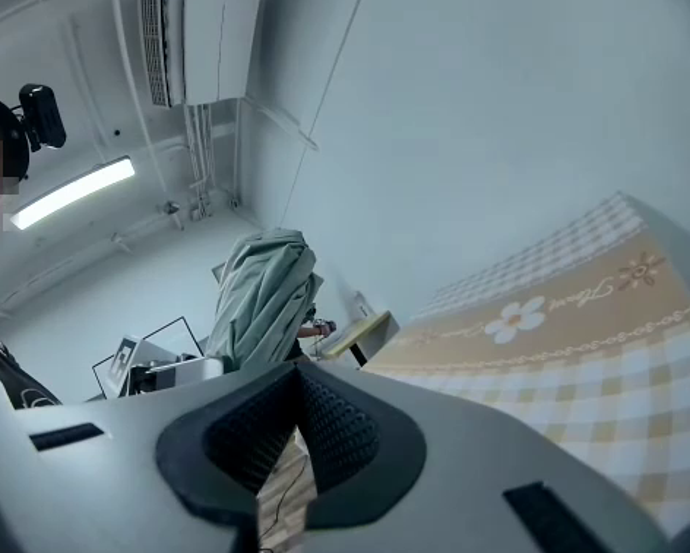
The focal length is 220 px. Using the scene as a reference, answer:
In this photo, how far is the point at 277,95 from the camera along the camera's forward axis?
4.772 ft

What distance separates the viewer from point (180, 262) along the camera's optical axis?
2422 millimetres

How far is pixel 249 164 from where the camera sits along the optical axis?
2344 mm

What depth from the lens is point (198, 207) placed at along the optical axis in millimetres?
2544

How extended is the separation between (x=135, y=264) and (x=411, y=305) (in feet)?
10.732

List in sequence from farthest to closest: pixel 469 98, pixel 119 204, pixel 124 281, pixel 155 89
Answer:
1. pixel 124 281
2. pixel 119 204
3. pixel 155 89
4. pixel 469 98

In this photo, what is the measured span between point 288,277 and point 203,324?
283.3cm

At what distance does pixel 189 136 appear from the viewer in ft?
5.232

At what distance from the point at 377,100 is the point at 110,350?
361.7cm

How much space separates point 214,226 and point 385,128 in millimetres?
2743

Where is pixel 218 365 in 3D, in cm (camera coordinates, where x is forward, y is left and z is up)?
(15.1, 9.7, -7.3)

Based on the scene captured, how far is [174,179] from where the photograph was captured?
2.037 meters

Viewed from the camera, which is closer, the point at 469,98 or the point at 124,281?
the point at 469,98

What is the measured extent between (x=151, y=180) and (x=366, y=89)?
252.6cm

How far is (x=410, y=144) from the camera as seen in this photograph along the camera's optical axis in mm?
1037

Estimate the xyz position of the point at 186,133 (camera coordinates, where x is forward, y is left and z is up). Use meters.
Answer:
(1.674, 1.641, 1.527)

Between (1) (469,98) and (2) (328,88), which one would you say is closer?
(1) (469,98)

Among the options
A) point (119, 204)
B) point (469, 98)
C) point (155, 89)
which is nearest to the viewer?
point (469, 98)

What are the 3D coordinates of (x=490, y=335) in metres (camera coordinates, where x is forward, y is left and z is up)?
(0.570, -0.399, -0.164)

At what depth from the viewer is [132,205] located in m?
1.847

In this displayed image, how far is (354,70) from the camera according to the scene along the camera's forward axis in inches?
37.74

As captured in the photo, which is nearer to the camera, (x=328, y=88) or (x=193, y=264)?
(x=328, y=88)

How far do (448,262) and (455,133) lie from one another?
683mm
